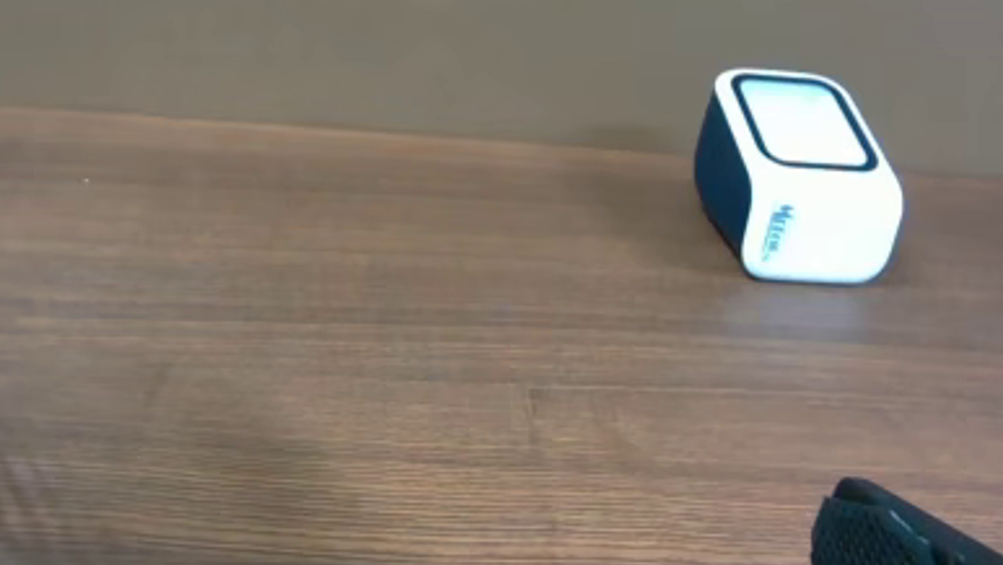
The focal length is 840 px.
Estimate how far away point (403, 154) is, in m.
0.590
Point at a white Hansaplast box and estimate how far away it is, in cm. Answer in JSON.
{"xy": [796, 182], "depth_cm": 46.0}
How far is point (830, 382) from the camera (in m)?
0.405
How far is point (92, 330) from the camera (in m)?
0.399
